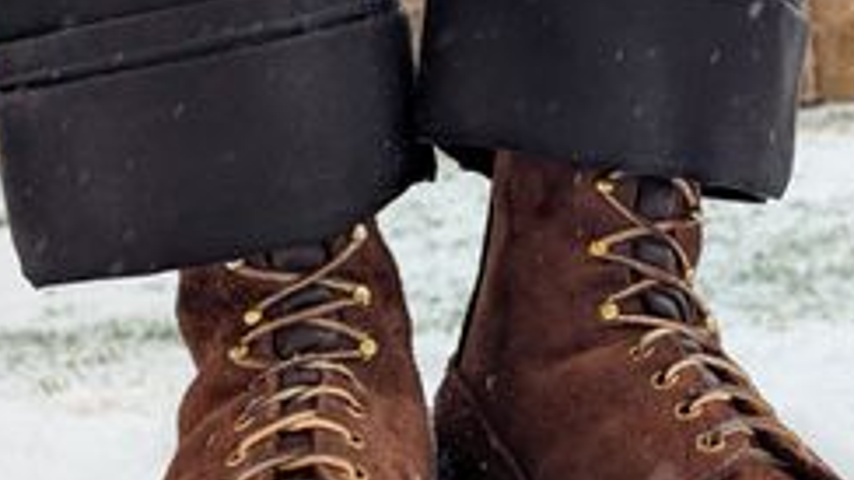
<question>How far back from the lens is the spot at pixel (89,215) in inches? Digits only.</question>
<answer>35.4</answer>
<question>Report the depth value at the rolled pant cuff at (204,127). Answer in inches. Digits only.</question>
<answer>34.8</answer>
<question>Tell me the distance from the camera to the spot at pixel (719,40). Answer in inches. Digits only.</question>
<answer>36.6</answer>
